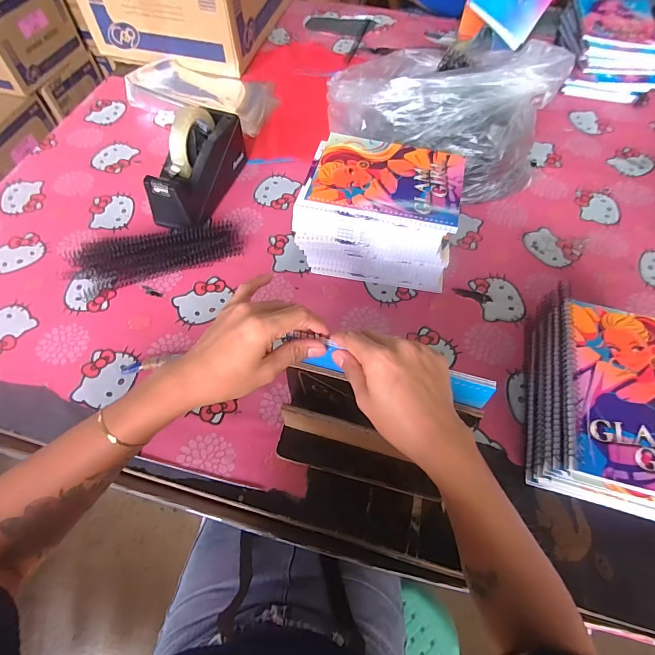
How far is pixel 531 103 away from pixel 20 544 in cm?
83.1

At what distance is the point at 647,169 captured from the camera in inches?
29.18

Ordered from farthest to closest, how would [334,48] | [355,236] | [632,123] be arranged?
[334,48] > [632,123] > [355,236]

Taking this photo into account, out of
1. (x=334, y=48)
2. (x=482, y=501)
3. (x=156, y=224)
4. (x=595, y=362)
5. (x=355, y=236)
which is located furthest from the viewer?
(x=334, y=48)

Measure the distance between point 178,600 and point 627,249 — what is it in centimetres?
88.7

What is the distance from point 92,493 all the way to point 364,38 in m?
1.120

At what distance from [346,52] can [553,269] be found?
71.9 centimetres

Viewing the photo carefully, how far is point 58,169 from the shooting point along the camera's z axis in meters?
0.717

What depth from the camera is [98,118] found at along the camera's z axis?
2.627ft

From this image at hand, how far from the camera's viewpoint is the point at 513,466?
46.1 cm

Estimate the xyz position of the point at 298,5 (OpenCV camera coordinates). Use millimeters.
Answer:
(-81, -887, 1076)

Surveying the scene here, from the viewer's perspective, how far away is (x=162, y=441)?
18.72 inches

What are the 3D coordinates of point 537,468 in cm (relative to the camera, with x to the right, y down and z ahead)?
(22.7, 15.2, 42.2)

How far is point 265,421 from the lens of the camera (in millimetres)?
484

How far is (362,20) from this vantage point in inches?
39.82

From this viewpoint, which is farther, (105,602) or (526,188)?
(105,602)

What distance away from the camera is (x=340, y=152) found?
1.835 feet

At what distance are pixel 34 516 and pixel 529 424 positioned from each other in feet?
1.642

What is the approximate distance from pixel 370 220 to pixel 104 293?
1.315ft

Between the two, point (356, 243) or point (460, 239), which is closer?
point (356, 243)

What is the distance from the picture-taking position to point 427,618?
2.021ft

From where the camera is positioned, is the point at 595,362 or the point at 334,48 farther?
the point at 334,48

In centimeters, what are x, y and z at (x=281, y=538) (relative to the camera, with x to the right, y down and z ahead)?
(-5.3, 24.6, 45.5)
